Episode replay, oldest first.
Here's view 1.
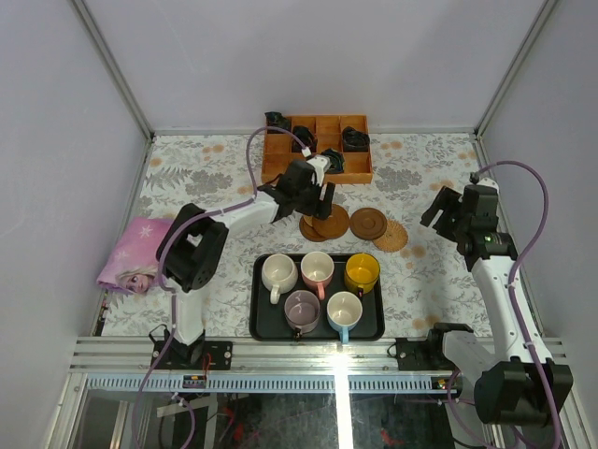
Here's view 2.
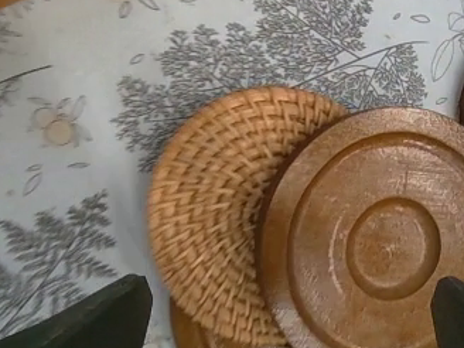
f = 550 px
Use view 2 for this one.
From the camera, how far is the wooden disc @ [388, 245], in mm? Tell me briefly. Roughly 219 mm from the viewpoint.
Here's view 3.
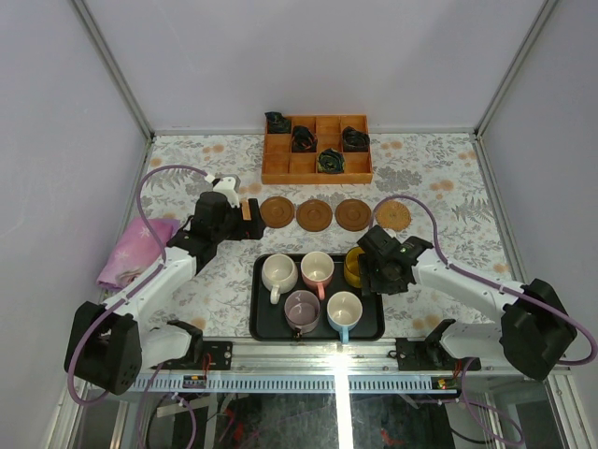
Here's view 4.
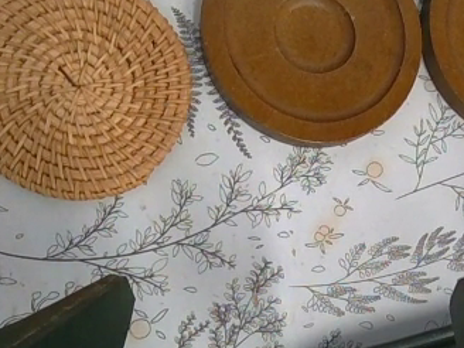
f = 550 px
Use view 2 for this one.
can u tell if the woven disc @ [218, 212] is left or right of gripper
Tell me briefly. The woven disc @ [218, 212]? left.
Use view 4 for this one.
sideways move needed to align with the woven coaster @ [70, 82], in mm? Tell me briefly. Best guess: 97 mm left.
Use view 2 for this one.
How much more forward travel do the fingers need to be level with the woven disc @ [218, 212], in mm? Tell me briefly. 51 mm forward.
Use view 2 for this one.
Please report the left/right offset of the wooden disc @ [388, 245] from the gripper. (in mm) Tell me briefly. 38 mm right, more or less.
